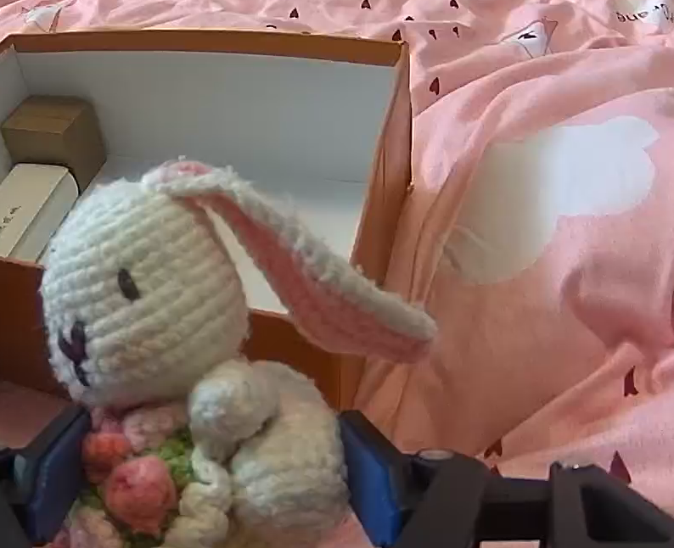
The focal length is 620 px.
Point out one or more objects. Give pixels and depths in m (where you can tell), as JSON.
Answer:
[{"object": "long white case", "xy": [18, 209], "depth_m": 0.402}, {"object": "box", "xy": [387, 176]}, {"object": "pink duvet", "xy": [608, 226], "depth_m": 0.282}, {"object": "brown carton", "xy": [53, 133], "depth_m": 0.414}, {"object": "white crocheted bunny", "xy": [158, 286], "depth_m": 0.122}]

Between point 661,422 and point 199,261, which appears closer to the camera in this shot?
point 199,261

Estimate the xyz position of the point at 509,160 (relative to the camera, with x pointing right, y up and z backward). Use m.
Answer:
(0.101, 0.064, -0.356)

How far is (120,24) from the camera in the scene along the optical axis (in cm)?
60.6

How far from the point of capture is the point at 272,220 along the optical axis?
5.07 inches

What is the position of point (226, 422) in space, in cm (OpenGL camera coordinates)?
(-2.0, -2.8, -11.5)

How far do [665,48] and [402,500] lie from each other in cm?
58.2

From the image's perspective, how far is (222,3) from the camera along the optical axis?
2.143 feet

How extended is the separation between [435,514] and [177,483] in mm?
56

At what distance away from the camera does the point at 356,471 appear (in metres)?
0.110

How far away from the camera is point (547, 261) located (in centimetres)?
29.1

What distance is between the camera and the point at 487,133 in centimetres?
42.3

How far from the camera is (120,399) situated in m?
0.122

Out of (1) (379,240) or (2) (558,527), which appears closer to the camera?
(2) (558,527)

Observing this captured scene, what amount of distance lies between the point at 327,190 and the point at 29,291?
240mm

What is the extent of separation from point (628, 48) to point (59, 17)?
59.8 cm

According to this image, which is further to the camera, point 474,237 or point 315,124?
point 315,124

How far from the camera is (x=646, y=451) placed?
0.723ft
